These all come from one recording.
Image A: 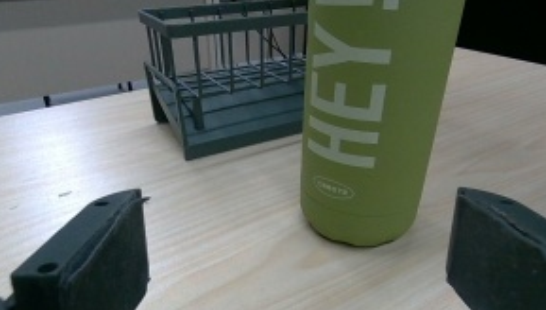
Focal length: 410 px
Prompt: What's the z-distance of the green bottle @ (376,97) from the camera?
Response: 18.7 centimeters

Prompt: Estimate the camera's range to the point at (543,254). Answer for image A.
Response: 7.0 centimeters

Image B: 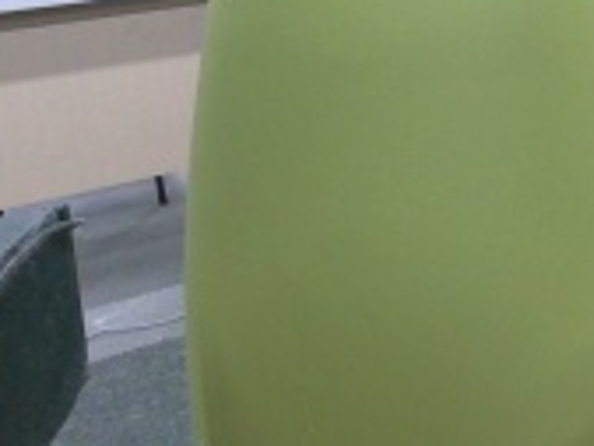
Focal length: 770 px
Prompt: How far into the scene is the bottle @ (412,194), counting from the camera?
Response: 8.3 centimeters

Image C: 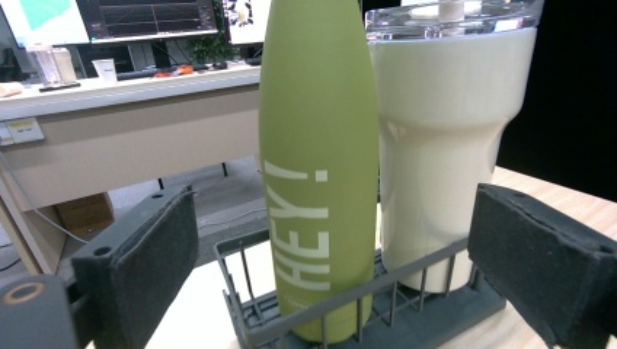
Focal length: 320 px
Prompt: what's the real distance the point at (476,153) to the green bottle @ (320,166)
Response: 10.7 centimeters

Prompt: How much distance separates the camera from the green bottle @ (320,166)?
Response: 15.9 centimeters

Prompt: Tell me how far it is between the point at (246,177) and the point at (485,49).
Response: 206.2 centimeters

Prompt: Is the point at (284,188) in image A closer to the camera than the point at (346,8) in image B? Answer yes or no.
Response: no

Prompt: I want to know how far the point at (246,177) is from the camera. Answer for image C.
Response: 216.0 centimeters

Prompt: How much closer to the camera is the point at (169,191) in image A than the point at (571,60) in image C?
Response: 58.0 centimeters

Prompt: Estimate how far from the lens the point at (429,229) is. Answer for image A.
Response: 24.9 centimeters

